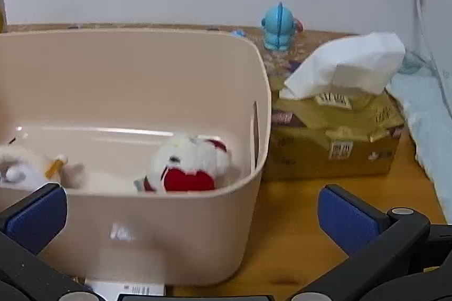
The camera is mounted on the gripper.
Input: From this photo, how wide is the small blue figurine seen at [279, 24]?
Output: 5.2 cm
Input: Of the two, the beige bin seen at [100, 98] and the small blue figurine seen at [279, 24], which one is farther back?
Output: the small blue figurine
